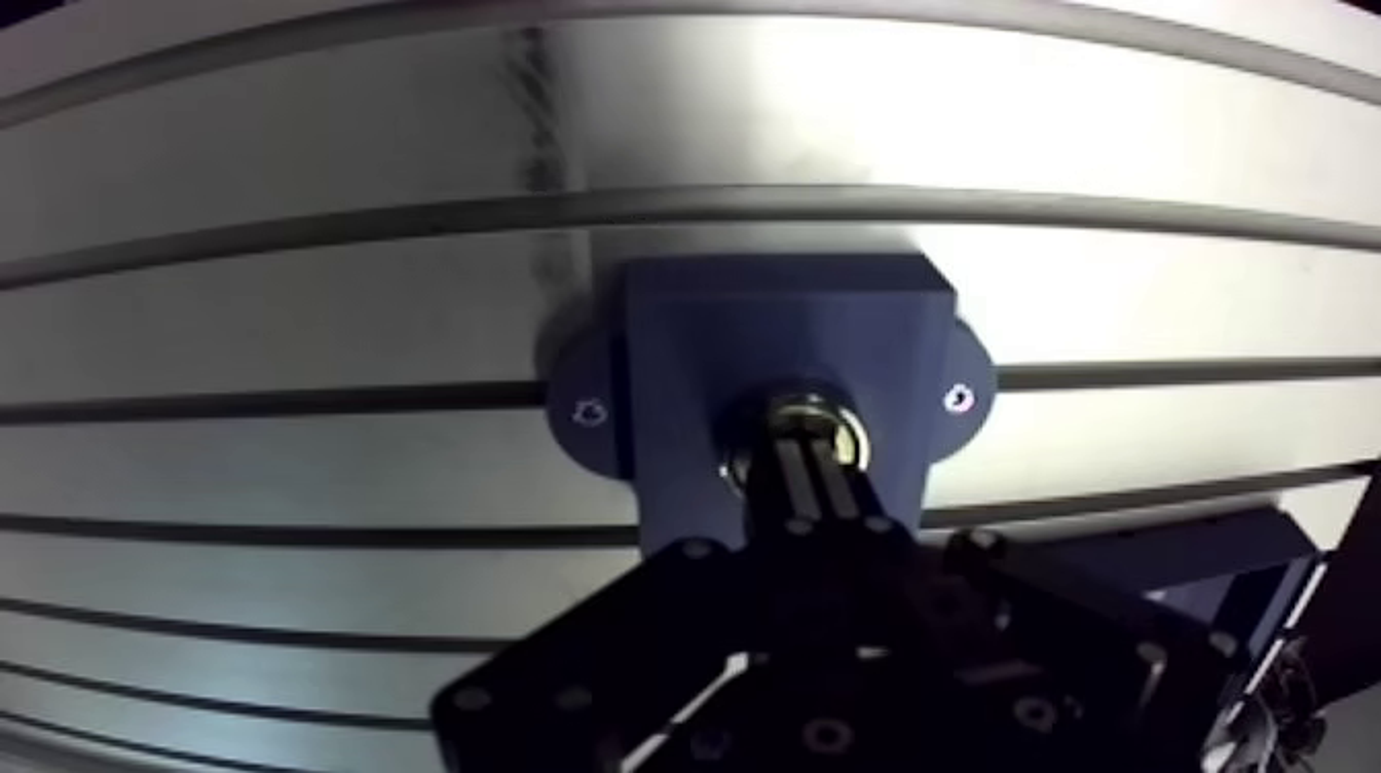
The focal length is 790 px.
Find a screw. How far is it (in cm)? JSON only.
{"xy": [588, 408], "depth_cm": 19.9}
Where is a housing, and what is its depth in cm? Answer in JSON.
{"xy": [781, 329], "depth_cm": 17.2}
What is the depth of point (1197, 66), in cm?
15.9
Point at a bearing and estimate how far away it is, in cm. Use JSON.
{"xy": [777, 412], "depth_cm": 17.5}
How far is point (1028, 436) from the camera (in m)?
0.218
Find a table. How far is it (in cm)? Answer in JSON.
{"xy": [288, 268], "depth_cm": 18.7}
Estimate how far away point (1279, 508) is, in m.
0.235
